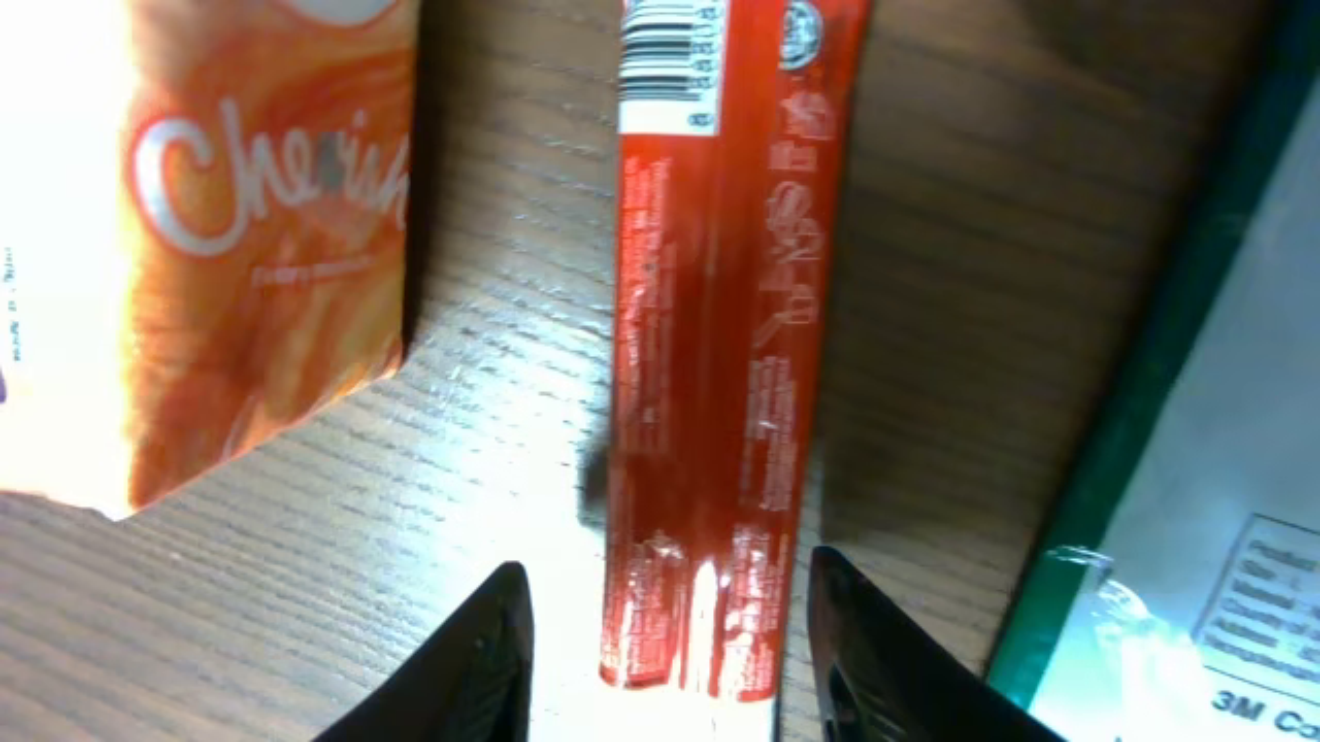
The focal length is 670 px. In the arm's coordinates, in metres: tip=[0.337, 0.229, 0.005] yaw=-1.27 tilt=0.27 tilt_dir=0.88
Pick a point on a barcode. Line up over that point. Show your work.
Barcode: pixel (671, 71)
Going straight down, the gripper lands at: (656, 597)
Error right in the picture ≈ 0.002 m
Error up in the picture ≈ 0.073 m
Picture right, in the arm's axes = (cos(yaw), sin(yaw)) = (cos(-1.27), sin(-1.27)) = (0.296, -0.955)
Picture up, in the arm's axes = (-sin(yaw), cos(yaw)) = (0.955, 0.296)
Move = error right × picture right + error up × picture up = 0.002 × (0.296, -0.955) + 0.073 × (0.955, 0.296) = (0.070, 0.020) m
Target = tip + move = (0.337, 0.229) + (0.070, 0.020) = (0.407, 0.249) m
Length of the move = √(0.070² + 0.020²) = 0.073 m
Lined up before the move (within 0.02 m)? 0.073 ≥ 0.02, so no
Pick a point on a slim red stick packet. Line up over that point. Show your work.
Slim red stick packet: pixel (739, 64)
Going straight down, the gripper lands at: (656, 597)
Error right in the picture ≈ 0.010 m
Error up in the picture ≈ 0.073 m
Picture right, in the arm's axes = (cos(yaw), sin(yaw)) = (cos(-1.27), sin(-1.27)) = (0.296, -0.955)
Picture up, in the arm's axes = (-sin(yaw), cos(yaw)) = (0.955, 0.296)
Move = error right × picture right + error up × picture up = 0.010 × (0.296, -0.955) + 0.073 × (0.955, 0.296) = (0.073, 0.012) m
Target = tip + move = (0.337, 0.229) + (0.073, 0.012) = (0.410, 0.241) m
Length of the move = √(0.073² + 0.012²) = 0.074 m
Lined up before the move (within 0.02 m)? 0.074 ≥ 0.02, so no
